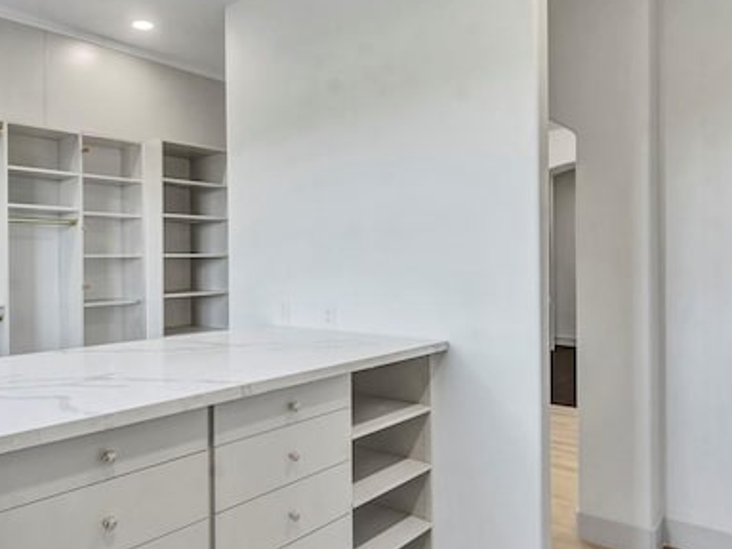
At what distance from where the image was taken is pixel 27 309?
3514 mm

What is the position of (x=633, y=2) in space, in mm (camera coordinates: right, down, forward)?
(1243, -1282, 2941)

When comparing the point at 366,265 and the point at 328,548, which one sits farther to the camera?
the point at 366,265

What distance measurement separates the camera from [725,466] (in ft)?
9.70

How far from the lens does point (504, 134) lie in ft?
7.56

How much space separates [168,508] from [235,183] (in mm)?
2082

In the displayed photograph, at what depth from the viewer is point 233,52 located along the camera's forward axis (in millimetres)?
3261

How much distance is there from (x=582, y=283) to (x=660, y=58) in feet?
3.77

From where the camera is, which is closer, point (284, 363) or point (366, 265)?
point (284, 363)

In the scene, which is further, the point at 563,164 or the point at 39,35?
the point at 563,164

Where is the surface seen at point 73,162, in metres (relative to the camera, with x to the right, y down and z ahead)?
(-1.85, -0.70, 3.56)

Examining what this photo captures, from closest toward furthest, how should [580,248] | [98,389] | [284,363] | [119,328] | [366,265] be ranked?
[98,389]
[284,363]
[366,265]
[580,248]
[119,328]

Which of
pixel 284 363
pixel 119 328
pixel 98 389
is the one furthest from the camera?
pixel 119 328

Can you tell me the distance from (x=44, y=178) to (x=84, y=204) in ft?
1.13

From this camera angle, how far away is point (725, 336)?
294 centimetres

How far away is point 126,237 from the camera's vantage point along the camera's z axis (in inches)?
161

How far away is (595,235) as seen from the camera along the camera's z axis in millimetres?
3096

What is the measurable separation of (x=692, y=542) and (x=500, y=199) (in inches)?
76.8

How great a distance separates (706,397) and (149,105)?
12.4 feet

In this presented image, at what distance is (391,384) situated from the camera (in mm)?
2659

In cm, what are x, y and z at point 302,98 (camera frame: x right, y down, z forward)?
(-33, -88, 294)

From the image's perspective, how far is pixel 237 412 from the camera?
1694 mm

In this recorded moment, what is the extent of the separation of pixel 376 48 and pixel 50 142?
233 centimetres
